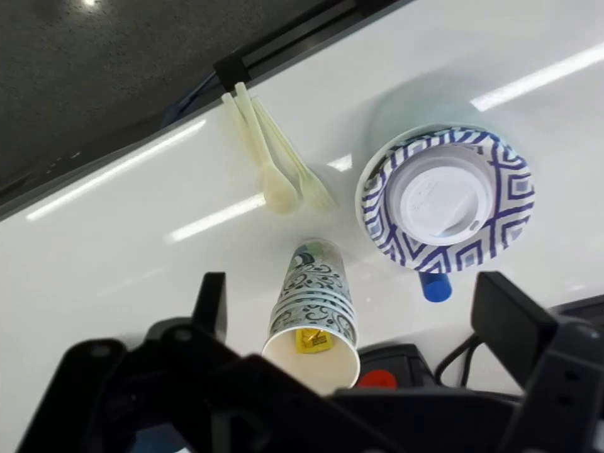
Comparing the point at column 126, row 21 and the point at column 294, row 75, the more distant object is the point at column 126, row 21.
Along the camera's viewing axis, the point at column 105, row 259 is 59 cm out.
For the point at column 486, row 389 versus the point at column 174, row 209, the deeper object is the point at column 486, row 389.
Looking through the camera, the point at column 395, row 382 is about 59 cm away.
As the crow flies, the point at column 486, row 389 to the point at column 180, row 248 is 47 cm.
